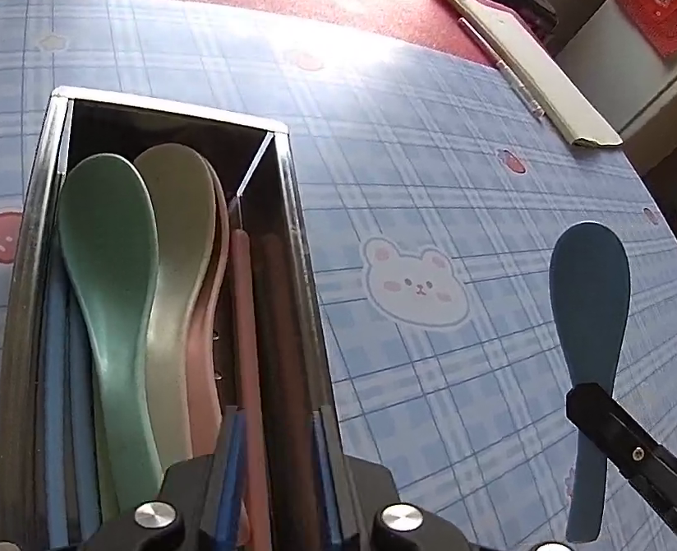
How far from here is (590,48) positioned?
1.64m

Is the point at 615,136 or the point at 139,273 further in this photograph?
the point at 615,136

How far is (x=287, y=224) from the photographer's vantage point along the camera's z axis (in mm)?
180

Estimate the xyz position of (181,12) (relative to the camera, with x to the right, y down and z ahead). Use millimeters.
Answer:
(-97, -172, 286)

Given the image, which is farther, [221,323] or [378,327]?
[378,327]

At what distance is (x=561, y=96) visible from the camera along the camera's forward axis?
20.93 inches

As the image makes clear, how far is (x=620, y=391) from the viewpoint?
0.31 m

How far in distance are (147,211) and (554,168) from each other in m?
0.38

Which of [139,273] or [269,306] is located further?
[269,306]

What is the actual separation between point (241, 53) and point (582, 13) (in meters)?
2.06

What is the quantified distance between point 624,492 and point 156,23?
41.1 centimetres

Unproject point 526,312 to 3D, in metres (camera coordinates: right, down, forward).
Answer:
(0.114, 0.022, 0.291)

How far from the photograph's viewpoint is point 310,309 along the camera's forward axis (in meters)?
0.16

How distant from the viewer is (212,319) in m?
0.17

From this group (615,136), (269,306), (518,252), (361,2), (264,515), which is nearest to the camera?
(264,515)

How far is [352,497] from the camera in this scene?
0.09 m

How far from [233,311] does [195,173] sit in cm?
5.4

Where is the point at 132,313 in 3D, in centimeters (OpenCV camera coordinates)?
(-6.5, 1.2, 15.0)

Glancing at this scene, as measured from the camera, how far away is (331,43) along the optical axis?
1.132 feet

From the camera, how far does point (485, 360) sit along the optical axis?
25.3 centimetres

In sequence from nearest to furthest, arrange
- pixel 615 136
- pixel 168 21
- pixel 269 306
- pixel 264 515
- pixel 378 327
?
pixel 264 515 < pixel 269 306 < pixel 378 327 < pixel 168 21 < pixel 615 136

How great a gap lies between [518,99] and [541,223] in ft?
0.59

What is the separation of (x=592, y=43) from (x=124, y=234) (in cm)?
201.2
